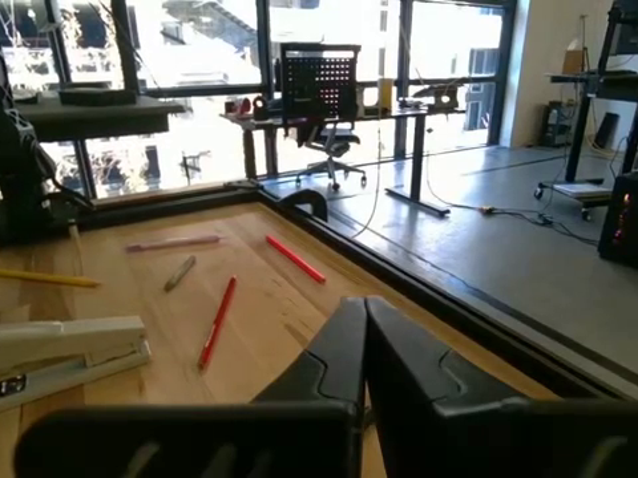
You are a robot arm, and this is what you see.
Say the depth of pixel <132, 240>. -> around 64.5 cm
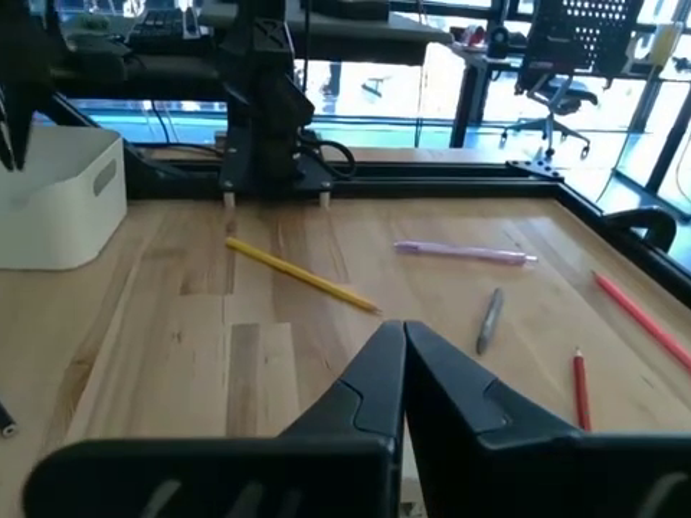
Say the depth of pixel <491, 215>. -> around 55.7 cm
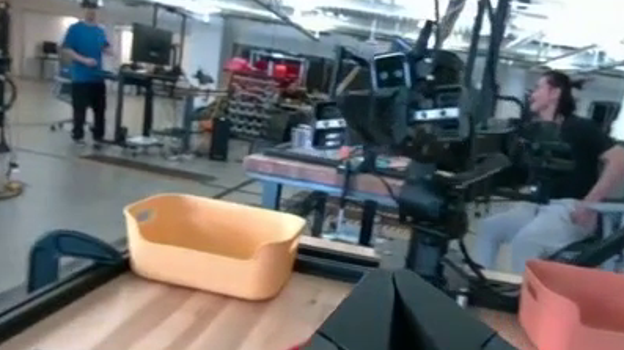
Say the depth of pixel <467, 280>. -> around 68.0 cm
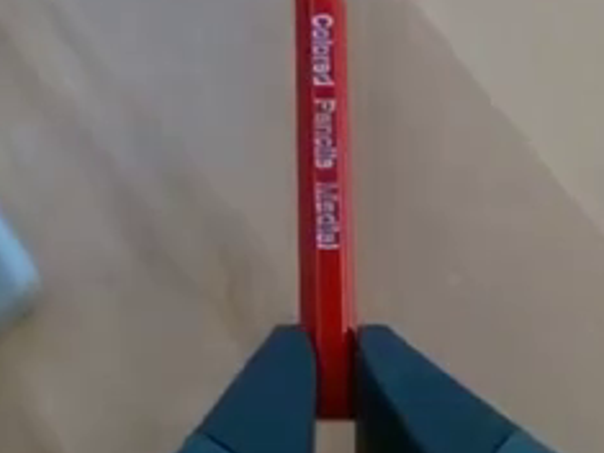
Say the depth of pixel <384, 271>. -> around 13.6 cm
